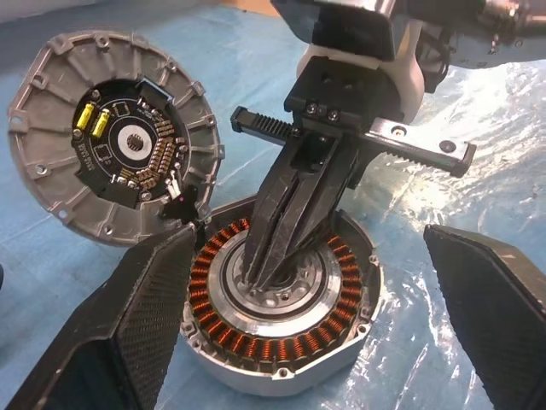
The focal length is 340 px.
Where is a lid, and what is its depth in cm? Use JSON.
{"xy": [60, 163], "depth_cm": 12.6}
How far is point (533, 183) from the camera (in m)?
0.232
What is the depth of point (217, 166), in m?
0.170
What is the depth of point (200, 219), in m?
0.161
